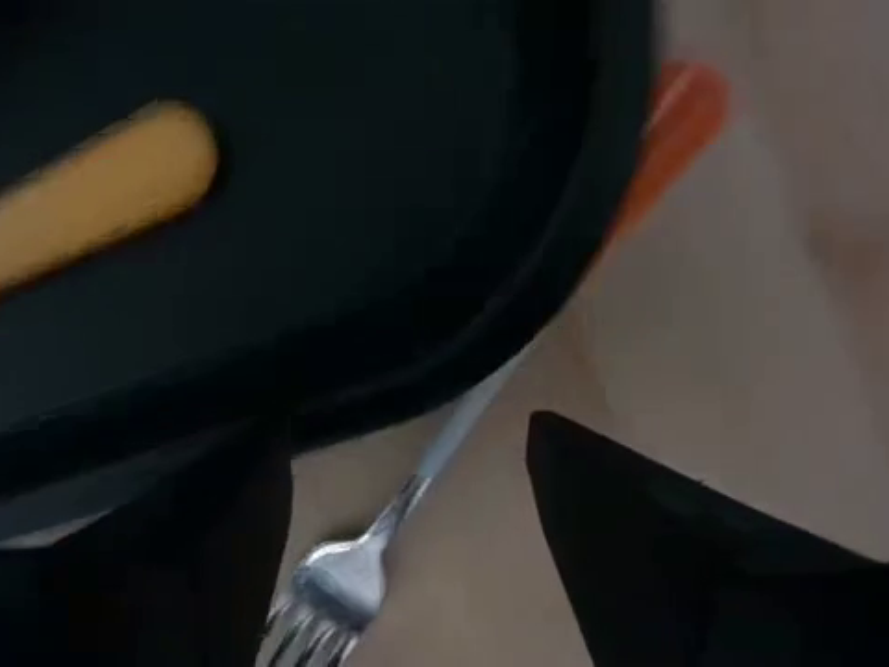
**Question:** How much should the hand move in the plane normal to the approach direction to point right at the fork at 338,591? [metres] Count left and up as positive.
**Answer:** [0.018, -0.051]

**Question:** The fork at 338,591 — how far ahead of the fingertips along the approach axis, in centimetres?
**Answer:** 1.7

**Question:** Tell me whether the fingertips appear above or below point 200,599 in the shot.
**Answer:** above

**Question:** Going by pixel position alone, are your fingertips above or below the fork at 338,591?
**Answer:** above

